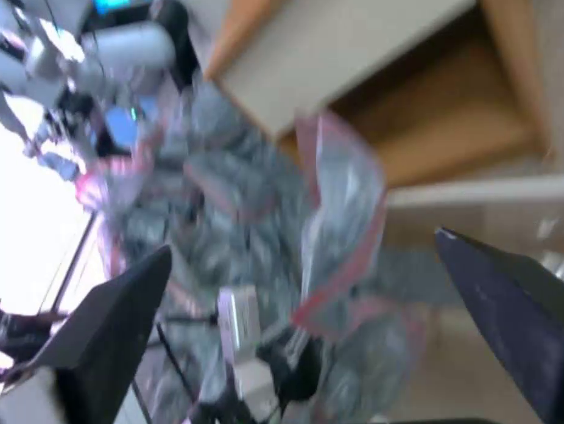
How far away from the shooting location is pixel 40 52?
1.199 metres

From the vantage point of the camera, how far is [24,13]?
1244 millimetres

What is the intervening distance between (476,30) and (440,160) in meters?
0.206

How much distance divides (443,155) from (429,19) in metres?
0.229

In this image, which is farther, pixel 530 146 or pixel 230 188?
pixel 230 188

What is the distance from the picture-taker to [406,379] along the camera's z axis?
532 millimetres

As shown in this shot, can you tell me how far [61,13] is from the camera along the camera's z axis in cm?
131.2

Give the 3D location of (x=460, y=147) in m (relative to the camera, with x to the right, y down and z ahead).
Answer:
(0.321, -0.087, 0.532)

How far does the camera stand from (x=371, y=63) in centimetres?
45.2

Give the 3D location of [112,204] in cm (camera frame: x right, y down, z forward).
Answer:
(-54.6, -1.8, 94.9)

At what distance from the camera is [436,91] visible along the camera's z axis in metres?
0.601

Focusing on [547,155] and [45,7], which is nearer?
[547,155]

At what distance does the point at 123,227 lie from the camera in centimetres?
98.2

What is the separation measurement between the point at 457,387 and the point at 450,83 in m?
0.416

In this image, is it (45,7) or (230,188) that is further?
(45,7)

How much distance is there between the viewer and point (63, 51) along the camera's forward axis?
1259mm

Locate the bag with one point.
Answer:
[343, 227]

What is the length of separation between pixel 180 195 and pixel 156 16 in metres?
0.784
